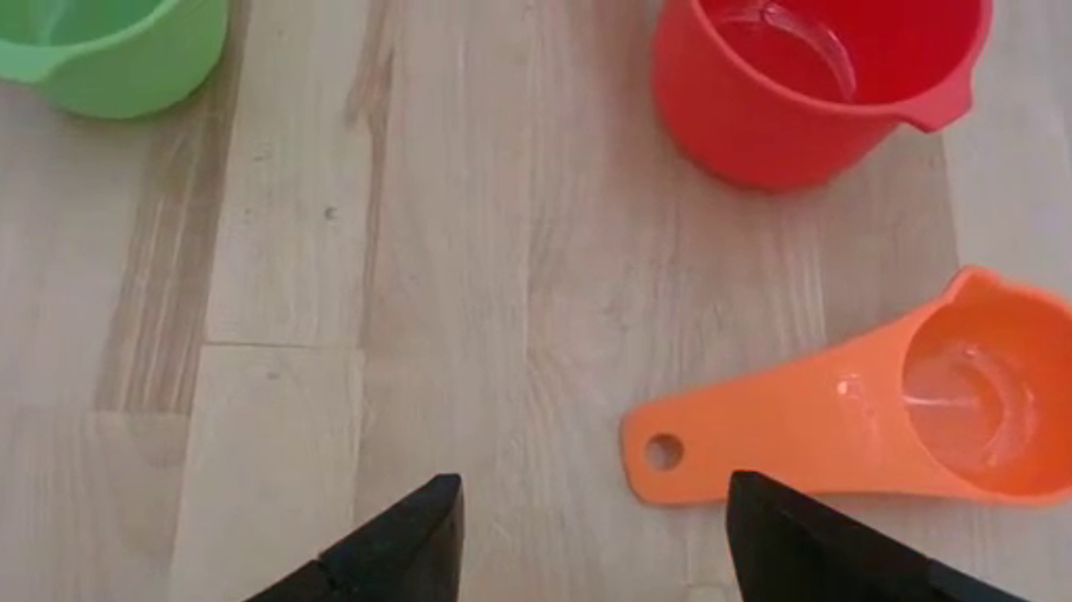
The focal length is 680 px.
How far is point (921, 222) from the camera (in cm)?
22.1
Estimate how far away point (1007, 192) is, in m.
0.23
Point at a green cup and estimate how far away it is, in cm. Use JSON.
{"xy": [114, 55], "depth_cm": 17.4}
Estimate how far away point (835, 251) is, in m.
0.22
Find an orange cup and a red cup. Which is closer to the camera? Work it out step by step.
Orange cup: at (976, 403), depth ≈ 19.9 cm
Red cup: at (807, 55), depth ≈ 22.6 cm
Compare the depths: 19.9 < 22.6
Closer: orange cup
